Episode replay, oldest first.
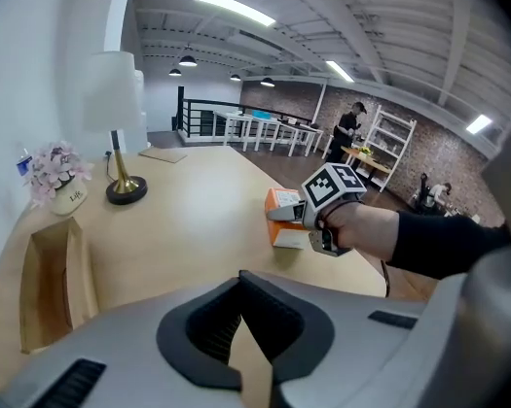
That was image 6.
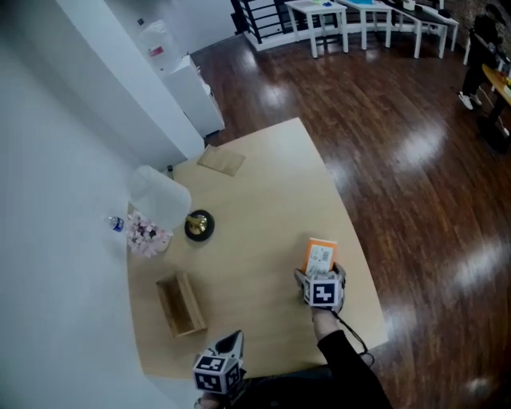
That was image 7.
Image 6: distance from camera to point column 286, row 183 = 237.0 cm
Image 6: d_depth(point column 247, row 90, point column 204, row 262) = 542.1 cm
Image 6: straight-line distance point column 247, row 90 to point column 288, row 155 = 457.1 cm
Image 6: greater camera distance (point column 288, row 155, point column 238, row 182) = Point column 288, row 155
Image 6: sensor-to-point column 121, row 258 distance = 20.8 cm
